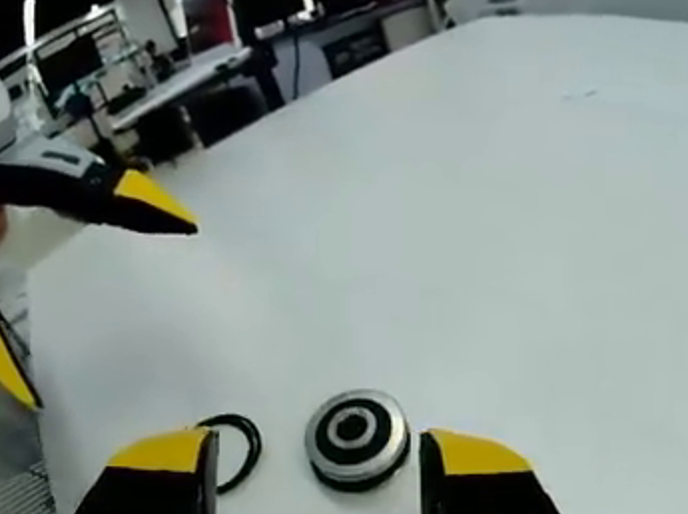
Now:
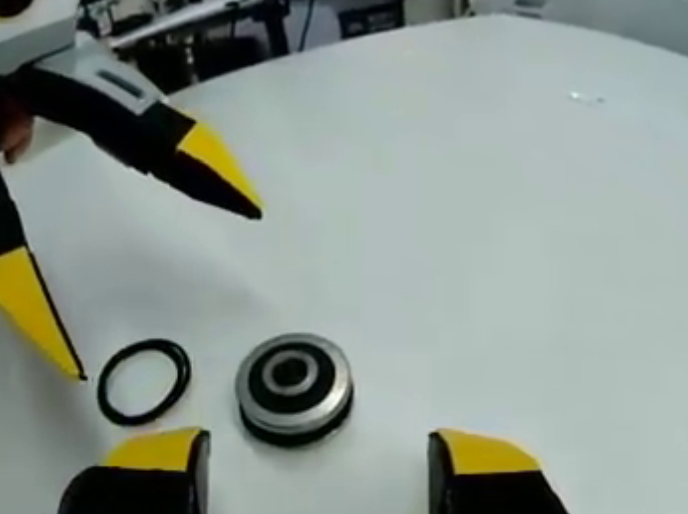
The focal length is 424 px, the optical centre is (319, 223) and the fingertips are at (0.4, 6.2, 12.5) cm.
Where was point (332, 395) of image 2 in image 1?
[391, 441]
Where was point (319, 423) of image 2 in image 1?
[383, 467]
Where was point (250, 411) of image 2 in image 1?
[321, 465]
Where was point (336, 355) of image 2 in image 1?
[389, 404]
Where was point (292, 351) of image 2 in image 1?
[351, 408]
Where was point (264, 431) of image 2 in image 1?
[335, 481]
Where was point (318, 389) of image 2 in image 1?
[378, 438]
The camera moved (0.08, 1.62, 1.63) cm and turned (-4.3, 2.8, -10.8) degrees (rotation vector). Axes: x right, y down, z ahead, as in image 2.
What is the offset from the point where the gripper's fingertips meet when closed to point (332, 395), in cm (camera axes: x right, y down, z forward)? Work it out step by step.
Match in image 1: (391, 441)
Lens distortion: too large to triangulate
Estimated depth ≈ 13.4 cm
Right of the camera ≈ 0.4 cm
Down from the camera ≈ 5.8 cm
From the fingertips = (right, down, depth) - fingertips = (0.4, 5.8, 13.4) - (0.4, 6.2, 12.5) = (0.0, -0.4, 0.9) cm
Would closing now pinch that exact spot? maybe
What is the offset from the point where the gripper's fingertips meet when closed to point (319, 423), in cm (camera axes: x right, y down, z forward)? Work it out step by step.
Match in image 1: (383, 467)
Lens distortion: too large to triangulate
Estimated depth ≈ 12.8 cm
Right of the camera ≈ 0.0 cm
Down from the camera ≈ 6.5 cm
From the fingertips = (right, down, depth) - fingertips = (0.0, 6.5, 12.8) - (0.4, 6.2, 12.5) = (-0.4, 0.3, 0.3) cm
Would closing now pinch that exact spot? yes
